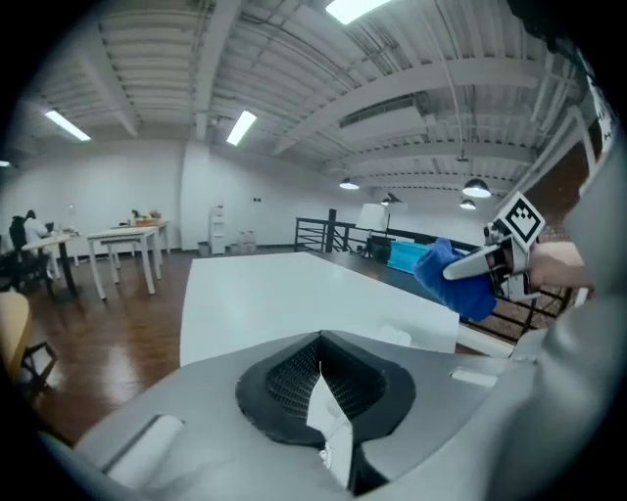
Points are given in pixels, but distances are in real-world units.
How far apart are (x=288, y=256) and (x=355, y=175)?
5.057 metres

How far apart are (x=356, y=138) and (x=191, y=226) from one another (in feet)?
12.851

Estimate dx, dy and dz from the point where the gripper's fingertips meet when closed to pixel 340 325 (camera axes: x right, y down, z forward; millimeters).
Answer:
(40, 101, 176)

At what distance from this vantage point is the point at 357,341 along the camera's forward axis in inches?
3.45

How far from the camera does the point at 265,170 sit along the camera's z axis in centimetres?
357.5

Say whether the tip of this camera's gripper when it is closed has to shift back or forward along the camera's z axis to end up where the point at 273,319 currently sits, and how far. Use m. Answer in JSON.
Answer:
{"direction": "forward", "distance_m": 0.170}

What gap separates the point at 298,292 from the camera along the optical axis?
0.411 metres

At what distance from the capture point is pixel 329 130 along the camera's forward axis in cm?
261.2

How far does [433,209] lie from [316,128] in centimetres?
403.4

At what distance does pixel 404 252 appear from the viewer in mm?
732

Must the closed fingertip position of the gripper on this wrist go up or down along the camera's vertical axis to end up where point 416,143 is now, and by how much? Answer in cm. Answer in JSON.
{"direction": "up", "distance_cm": 235.4}

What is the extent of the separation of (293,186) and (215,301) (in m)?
4.344

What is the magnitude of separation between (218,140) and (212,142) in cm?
17.2

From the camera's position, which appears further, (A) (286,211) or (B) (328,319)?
(A) (286,211)

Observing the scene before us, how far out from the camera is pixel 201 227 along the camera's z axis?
2.855 metres

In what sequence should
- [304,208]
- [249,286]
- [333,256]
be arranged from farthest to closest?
[304,208] → [333,256] → [249,286]

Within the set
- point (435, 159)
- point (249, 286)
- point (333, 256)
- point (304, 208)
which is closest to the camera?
point (249, 286)

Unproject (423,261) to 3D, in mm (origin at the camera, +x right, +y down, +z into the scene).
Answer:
(185, 18, 224)

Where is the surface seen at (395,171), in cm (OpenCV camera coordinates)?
(238.3, -244.3, 387.4)

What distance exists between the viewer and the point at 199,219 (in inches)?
110.05

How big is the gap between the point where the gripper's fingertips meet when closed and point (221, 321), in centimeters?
24.9

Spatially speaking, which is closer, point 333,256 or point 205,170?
point 333,256

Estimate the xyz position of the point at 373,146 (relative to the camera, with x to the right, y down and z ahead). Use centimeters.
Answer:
(134.4, -250.9, 294.2)

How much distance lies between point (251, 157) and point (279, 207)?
1.575 metres

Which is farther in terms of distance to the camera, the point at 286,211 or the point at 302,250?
the point at 286,211

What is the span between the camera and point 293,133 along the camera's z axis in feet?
8.561

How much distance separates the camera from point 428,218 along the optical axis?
3893 mm
